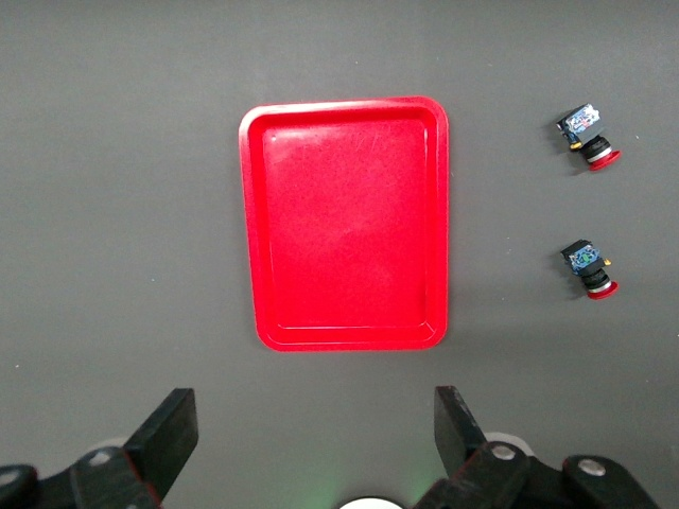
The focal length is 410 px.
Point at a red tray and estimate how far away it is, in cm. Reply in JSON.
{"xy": [345, 222], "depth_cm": 56.5}
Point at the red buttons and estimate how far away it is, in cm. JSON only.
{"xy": [588, 137], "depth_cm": 50.2}
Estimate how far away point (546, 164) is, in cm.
53.4
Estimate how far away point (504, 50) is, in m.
0.509
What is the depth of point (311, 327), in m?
0.599
